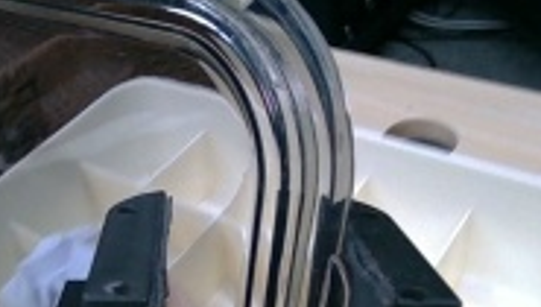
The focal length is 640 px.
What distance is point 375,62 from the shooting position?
0.552 m

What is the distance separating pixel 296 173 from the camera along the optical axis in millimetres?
81

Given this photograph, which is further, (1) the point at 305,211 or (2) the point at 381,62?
(2) the point at 381,62

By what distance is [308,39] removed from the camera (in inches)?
3.33

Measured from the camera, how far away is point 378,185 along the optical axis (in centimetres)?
36.7

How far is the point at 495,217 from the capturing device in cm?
33.6

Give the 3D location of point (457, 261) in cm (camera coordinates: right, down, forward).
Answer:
(9.7, 5.7, 34.7)

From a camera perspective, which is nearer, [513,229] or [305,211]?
[305,211]

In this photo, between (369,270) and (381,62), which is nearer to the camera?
(369,270)

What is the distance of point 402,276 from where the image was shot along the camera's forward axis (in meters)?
0.079

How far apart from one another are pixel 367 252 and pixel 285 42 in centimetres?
2.9

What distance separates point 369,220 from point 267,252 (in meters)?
0.020

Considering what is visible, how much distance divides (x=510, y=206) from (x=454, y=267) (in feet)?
0.144

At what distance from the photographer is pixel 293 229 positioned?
8.2 cm

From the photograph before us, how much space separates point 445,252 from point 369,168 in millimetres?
62

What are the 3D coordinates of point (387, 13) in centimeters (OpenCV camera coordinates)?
(29.9, -36.5, 175.6)

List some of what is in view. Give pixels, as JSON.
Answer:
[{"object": "lid", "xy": [4, 112]}]

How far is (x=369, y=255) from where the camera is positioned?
8.4 cm
